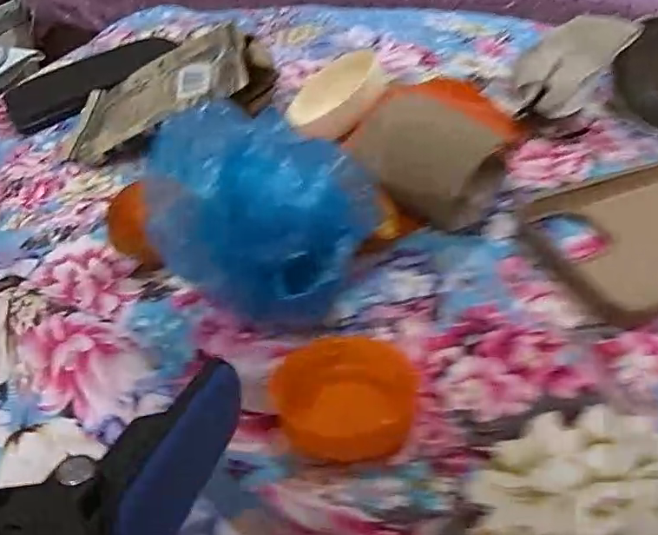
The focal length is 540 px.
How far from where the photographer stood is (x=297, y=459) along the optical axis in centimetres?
13.5

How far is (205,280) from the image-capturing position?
0.497 feet

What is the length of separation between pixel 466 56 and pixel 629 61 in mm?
128

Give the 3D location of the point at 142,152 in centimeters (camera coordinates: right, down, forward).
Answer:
(-11.0, -6.2, 29.2)

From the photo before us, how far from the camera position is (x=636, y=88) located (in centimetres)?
28.5

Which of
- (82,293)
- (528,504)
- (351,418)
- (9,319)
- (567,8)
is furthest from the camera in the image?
(567,8)

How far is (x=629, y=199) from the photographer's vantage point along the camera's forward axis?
0.713 ft

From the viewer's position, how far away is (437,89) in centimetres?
27.7

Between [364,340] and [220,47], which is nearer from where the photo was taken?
[364,340]

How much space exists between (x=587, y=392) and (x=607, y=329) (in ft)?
0.095

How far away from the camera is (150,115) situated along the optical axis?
0.273 m

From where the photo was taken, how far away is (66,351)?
0.159m

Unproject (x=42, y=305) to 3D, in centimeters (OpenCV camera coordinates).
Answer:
(-10.4, 1.6, 17.2)

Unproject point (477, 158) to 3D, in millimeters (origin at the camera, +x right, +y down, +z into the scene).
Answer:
(55, -40, 190)

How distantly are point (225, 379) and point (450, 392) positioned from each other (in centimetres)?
7.2

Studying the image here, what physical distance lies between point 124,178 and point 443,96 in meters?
0.178

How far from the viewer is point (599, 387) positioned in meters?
0.144

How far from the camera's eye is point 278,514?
124 mm

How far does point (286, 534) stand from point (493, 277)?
11.7cm

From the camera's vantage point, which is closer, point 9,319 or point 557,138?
point 9,319

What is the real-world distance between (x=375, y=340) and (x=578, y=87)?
0.203 meters

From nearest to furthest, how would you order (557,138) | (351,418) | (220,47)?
(351,418) → (557,138) → (220,47)

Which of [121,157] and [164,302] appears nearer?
[164,302]
